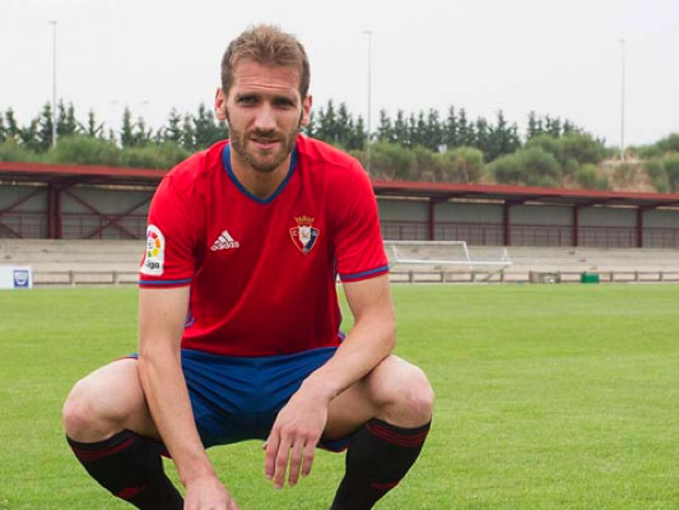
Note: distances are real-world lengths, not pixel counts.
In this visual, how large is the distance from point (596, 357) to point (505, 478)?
26.0ft

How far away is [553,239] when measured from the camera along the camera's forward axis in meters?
65.3

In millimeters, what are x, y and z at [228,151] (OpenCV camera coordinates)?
(-415, -389, 4129)

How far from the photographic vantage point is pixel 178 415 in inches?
147

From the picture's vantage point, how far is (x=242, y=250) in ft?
13.3

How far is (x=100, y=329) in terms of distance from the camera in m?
18.2

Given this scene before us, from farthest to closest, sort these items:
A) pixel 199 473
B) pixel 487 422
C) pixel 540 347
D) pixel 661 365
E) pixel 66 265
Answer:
1. pixel 66 265
2. pixel 540 347
3. pixel 661 365
4. pixel 487 422
5. pixel 199 473

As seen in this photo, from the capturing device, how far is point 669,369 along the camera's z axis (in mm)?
11887

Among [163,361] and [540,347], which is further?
[540,347]

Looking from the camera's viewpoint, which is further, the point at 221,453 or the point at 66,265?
the point at 66,265

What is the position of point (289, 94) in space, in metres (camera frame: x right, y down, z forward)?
(-0.17, -0.56, 3.83)

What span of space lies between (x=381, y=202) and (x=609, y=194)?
1315 centimetres

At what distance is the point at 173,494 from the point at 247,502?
1.10 metres

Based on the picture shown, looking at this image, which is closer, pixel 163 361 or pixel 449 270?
pixel 163 361

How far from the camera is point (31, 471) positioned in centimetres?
597

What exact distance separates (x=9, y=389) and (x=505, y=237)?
55285 mm

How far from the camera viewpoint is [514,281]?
5757 centimetres

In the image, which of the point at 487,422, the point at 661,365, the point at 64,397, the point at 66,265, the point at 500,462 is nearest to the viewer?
the point at 500,462

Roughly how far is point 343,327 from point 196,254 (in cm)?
1533

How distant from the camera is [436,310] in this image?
2526 centimetres

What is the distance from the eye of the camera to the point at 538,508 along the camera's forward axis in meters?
5.08

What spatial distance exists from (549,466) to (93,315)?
1738cm

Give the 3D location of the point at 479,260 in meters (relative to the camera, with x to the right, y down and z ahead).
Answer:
(7.57, 0.31, 59.49)
